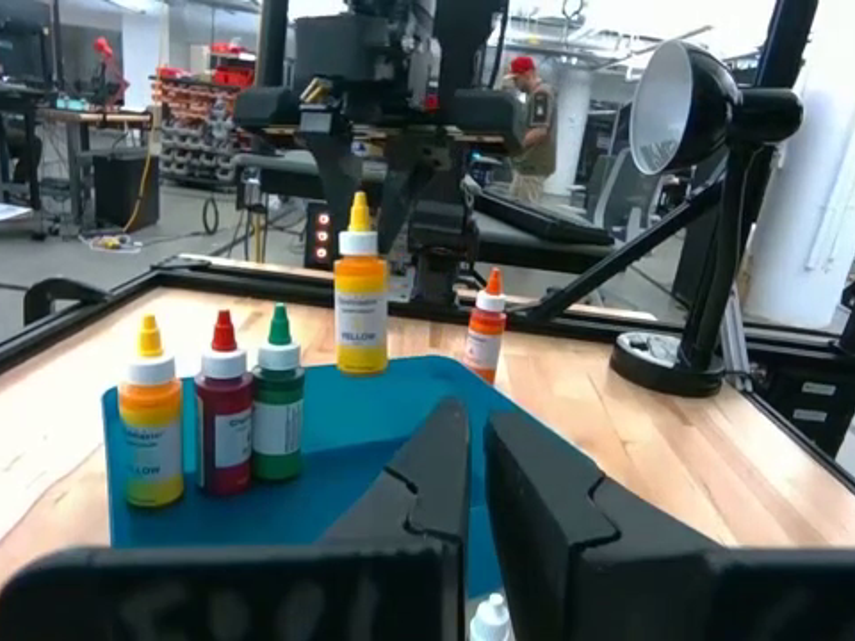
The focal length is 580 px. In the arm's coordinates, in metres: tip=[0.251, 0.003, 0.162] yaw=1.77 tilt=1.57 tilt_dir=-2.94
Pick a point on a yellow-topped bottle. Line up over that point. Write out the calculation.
Yellow-topped bottle: at (360, 267)
Spot straight below the gripper: below the image
Error right in the image ≈ -0.052 m
Error up in the image ≈ 0.273 m
Image right, in the arm's axes = (cos(yaw), sin(yaw)) = (cos(1.77), sin(1.77)) = (-0.198, 0.980)
Image up, in the arm's axes = (-sin(yaw), cos(yaw)) = (-0.980, -0.198)
Move = error right × image right + error up × image up = -0.052 × (-0.198, 0.980) + 0.273 × (-0.980, -0.198) = (-0.257, -0.105) m
New position = tip + move = (0.251, 0.003) + (-0.257, -0.105) = (-0.006, -0.102) m
Length of the move = √((-0.257)² + (-0.105)²) = 0.278 m
Lined up already (within 0.02 m)? 0.278 ≥ 0.02, so no
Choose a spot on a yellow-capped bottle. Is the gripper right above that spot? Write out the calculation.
Yellow-capped bottle: at (146, 392)
Spot straight below the gripper: below the image
Error right in the image ≈ -0.166 m
Error up in the image ≈ 0.210 m
Image right, in the arm's axes = (cos(yaw), sin(yaw)) = (cos(1.77), sin(1.77)) = (-0.198, 0.980)
Image up, in the arm's axes = (-sin(yaw), cos(yaw)) = (-0.980, -0.198)
Move = error right × image right + error up × image up = -0.166 × (-0.198, 0.980) + 0.210 × (-0.980, -0.198) = (-0.173, -0.204) m
New position = tip + move = (0.251, 0.003) + (-0.173, -0.204) = (0.078, -0.201) m
Length of the move = √((-0.173)² + (-0.204)²) = 0.267 m
Lined up (within 0.02 m)? 0.267 ≥ 0.02, so no
